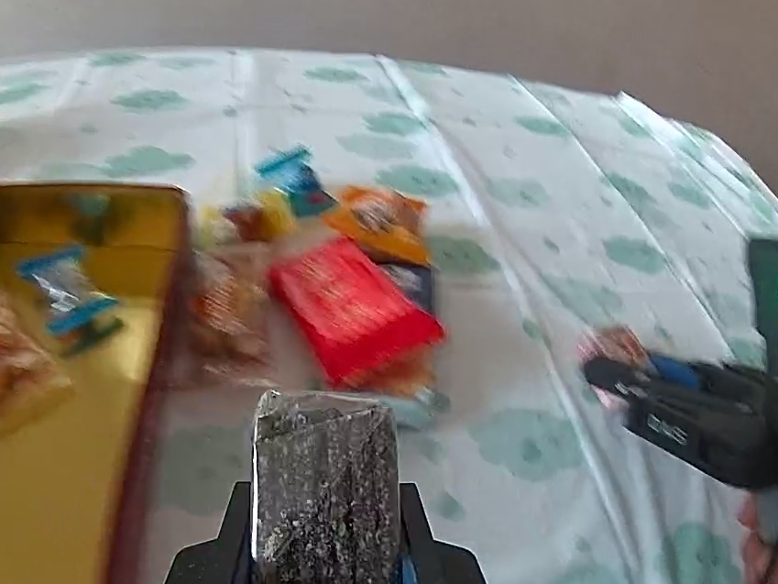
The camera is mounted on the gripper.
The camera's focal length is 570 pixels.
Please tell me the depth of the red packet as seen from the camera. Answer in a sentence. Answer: That's 28.6 cm.
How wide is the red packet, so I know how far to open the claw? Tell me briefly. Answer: About 5.4 cm, judging by the image.
